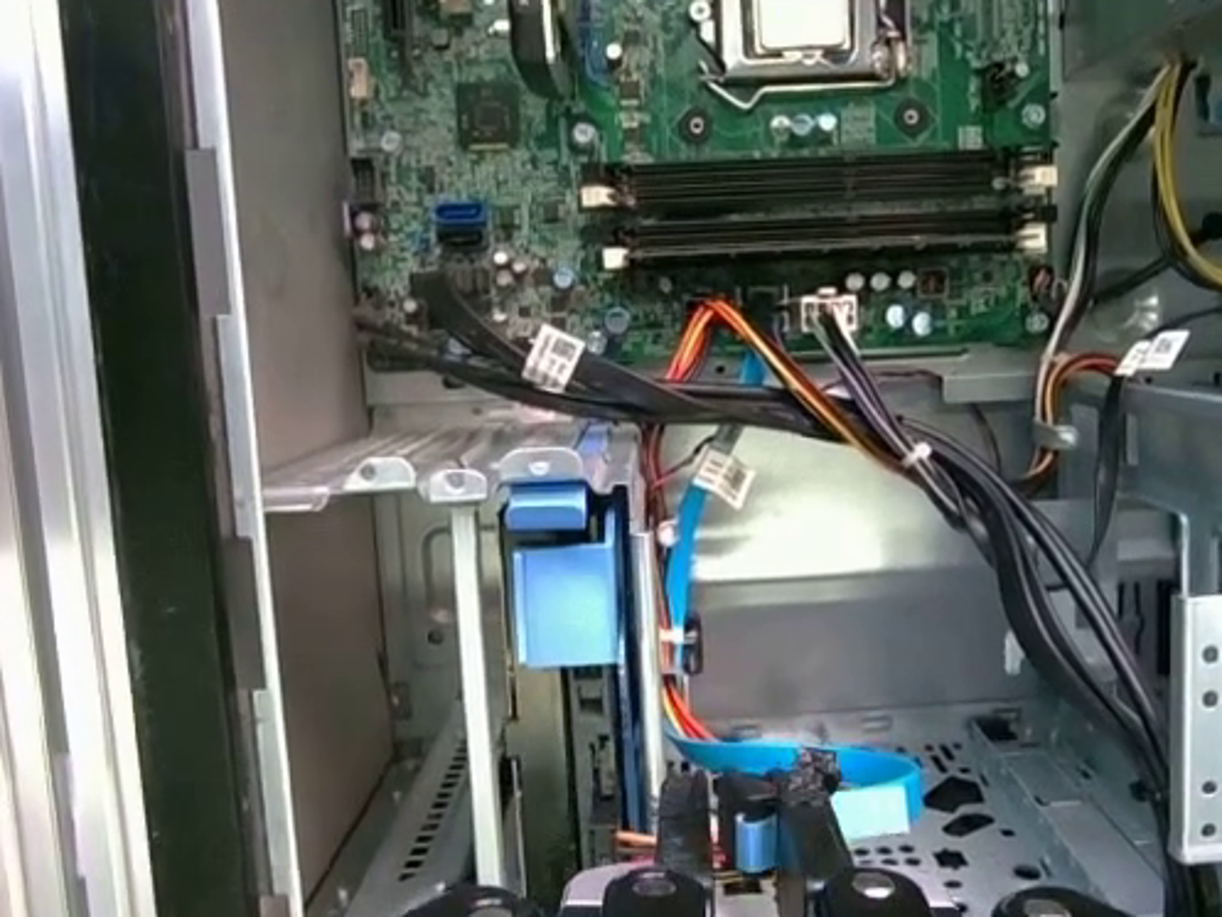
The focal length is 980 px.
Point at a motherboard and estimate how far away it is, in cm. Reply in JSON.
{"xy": [674, 55], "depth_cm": 33.3}
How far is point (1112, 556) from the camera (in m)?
0.299
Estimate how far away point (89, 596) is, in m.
0.361
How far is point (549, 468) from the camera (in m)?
0.205
